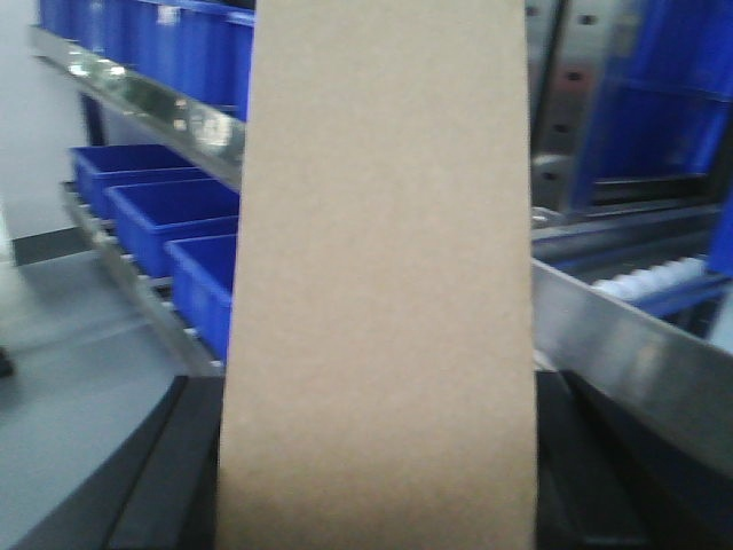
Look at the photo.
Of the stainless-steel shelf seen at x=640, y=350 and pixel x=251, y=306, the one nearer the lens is pixel x=251, y=306.
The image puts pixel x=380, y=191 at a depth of 9.3 cm.
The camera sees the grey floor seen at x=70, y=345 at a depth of 171.8 cm.
